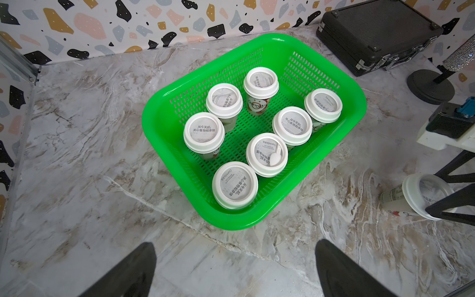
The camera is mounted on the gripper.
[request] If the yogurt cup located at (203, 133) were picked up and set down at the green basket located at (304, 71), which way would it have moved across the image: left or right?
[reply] right
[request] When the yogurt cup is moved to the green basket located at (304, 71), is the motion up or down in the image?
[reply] up
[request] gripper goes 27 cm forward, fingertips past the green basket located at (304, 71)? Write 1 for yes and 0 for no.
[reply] 0
